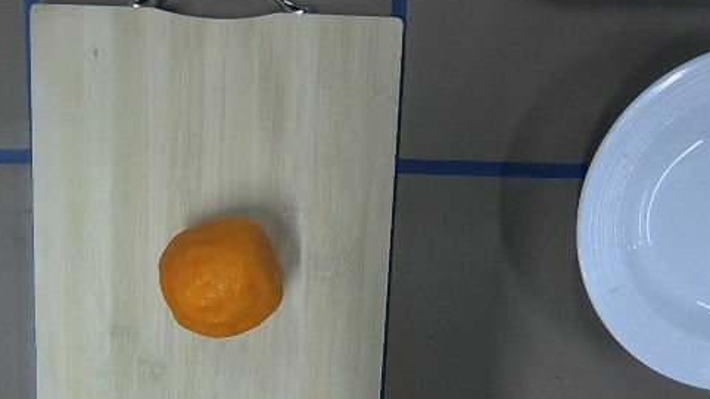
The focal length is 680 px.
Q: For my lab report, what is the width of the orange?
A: 2.9 inches
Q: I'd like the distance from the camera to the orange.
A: 15.8 inches
